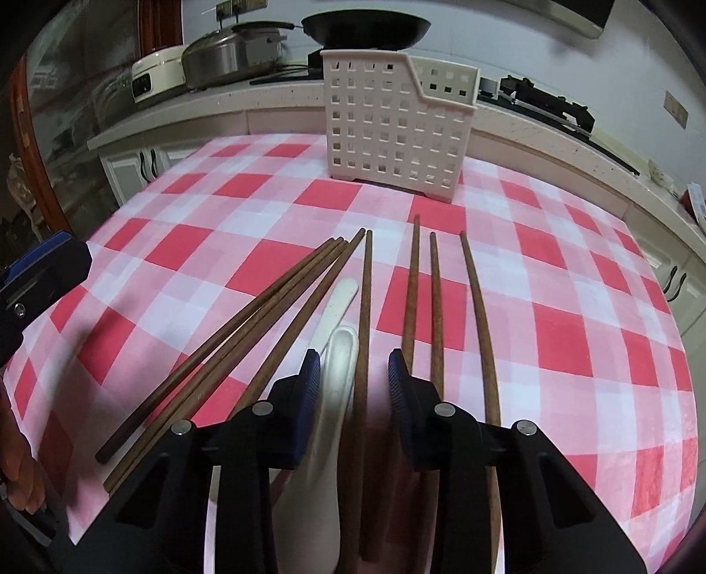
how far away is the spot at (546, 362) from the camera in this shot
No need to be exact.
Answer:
146 mm
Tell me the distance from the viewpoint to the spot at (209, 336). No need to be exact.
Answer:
156 mm
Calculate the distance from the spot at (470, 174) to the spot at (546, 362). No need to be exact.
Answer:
271 mm
